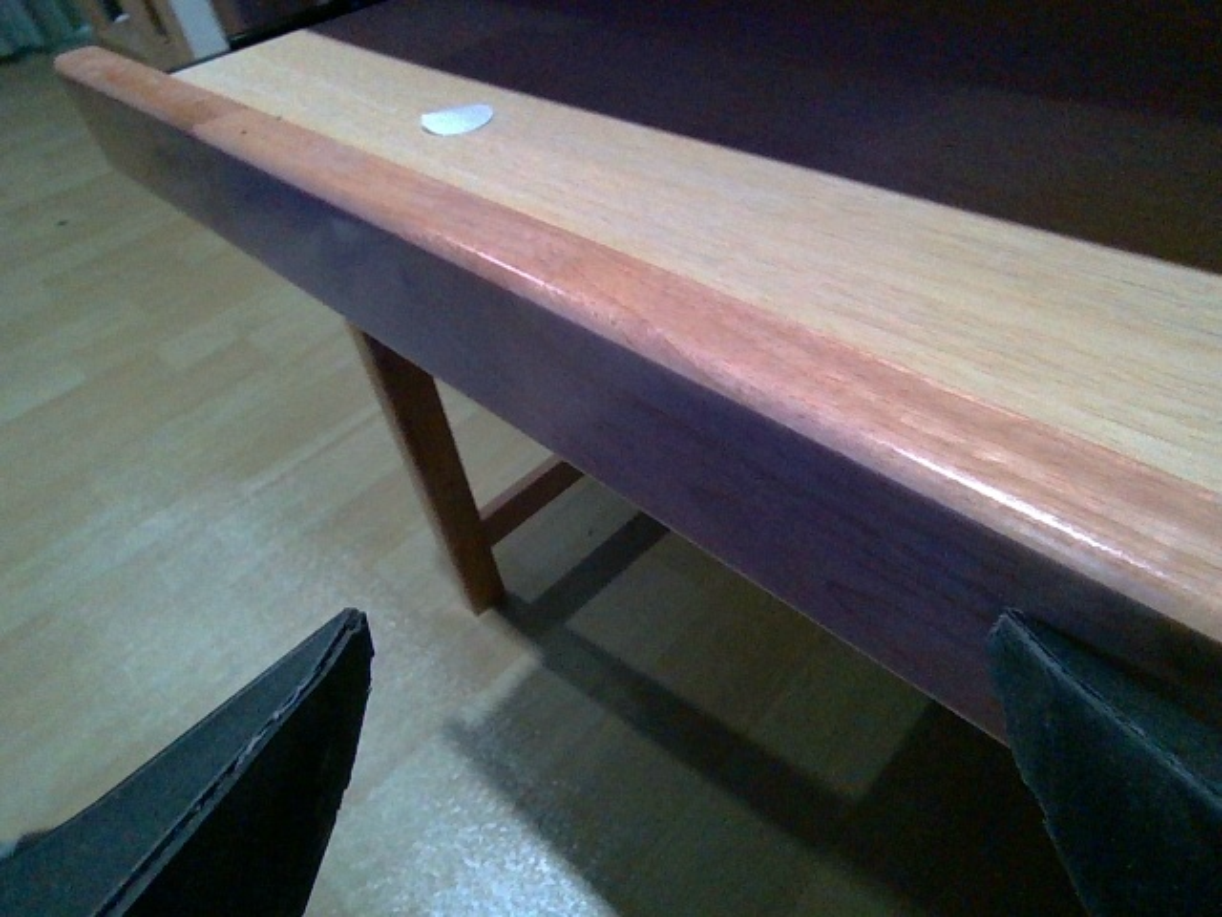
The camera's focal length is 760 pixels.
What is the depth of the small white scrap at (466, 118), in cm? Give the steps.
True size ≈ 2.4 cm
Opposite edges: (423, 127), (492, 114)
Size in pixels = √((492 - 423)² + (127 - 114)²) = 70 px
Distance from the camera = focal length × true size / size in pixels = 760 × 2.4 / 70 = 26.1 cm
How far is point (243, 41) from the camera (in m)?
0.353
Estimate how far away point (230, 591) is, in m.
0.974
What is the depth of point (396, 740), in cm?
81.1
